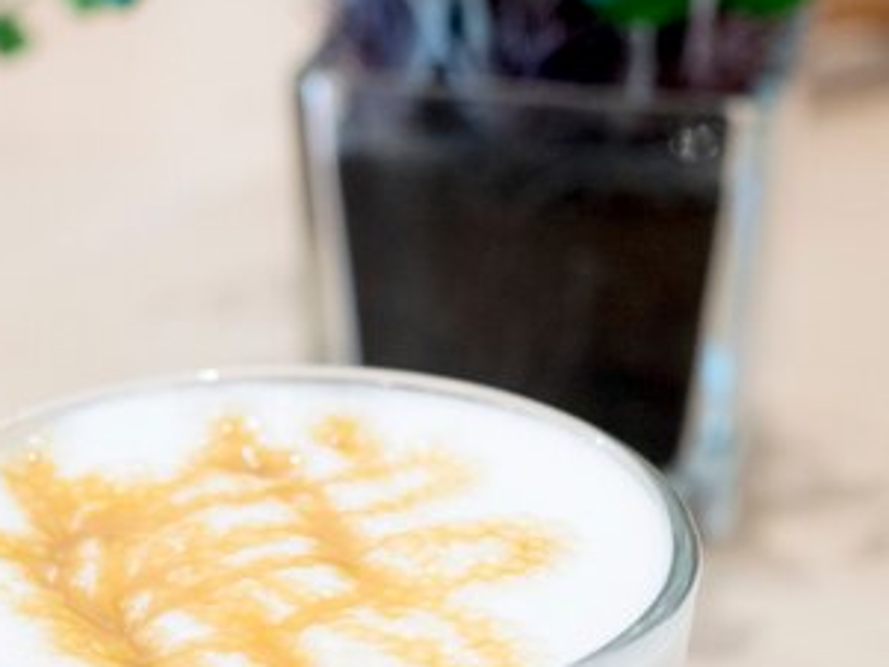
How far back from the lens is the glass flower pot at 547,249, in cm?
56.8 centimetres

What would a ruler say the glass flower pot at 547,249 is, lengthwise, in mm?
75 millimetres

